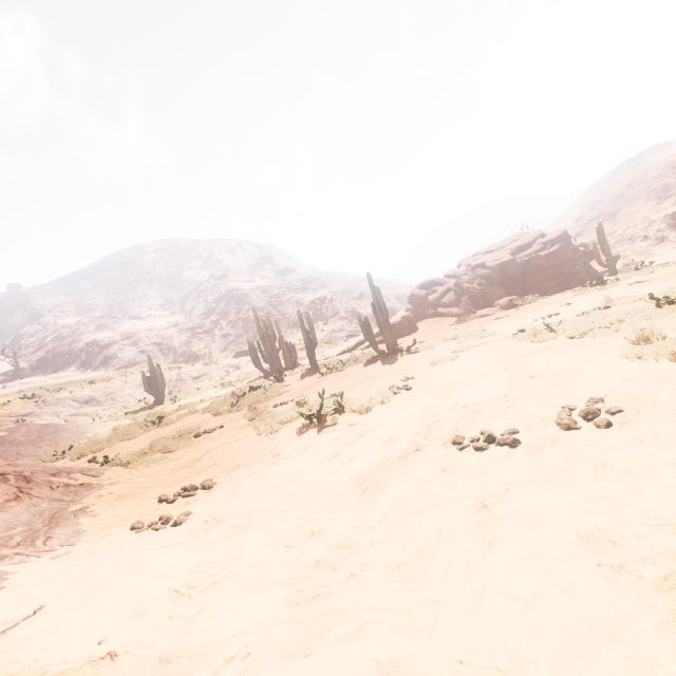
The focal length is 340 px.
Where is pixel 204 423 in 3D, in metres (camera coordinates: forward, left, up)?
(12.05, 4.76, -3.03)

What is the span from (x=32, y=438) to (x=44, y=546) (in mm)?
16245

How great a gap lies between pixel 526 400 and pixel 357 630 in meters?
3.75

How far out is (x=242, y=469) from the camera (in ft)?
17.6

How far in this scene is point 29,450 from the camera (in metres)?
14.8

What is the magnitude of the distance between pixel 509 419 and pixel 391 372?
249 inches

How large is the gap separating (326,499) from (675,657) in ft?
8.80

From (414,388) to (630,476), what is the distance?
4.94 m

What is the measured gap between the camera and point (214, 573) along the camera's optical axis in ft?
8.56

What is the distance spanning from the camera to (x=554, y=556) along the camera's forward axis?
1.96 meters

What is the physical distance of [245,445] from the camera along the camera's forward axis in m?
6.95

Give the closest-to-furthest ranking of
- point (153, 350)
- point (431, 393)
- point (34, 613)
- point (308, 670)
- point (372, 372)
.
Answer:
point (308, 670) → point (34, 613) → point (431, 393) → point (372, 372) → point (153, 350)

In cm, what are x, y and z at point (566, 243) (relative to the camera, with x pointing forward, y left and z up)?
(2327, -1574, 651)

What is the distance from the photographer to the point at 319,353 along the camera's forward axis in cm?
3469

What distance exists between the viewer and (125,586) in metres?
2.54

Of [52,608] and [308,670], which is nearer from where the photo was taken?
[308,670]

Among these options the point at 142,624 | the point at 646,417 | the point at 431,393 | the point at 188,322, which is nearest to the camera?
the point at 142,624

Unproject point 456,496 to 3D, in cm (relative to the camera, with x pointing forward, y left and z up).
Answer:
(286, -101, -135)

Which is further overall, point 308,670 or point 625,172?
point 625,172

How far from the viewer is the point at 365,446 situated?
4.77 m

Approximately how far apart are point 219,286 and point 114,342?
21.9m

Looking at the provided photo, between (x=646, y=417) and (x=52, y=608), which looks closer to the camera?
(x=52, y=608)

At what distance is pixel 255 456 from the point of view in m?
5.89
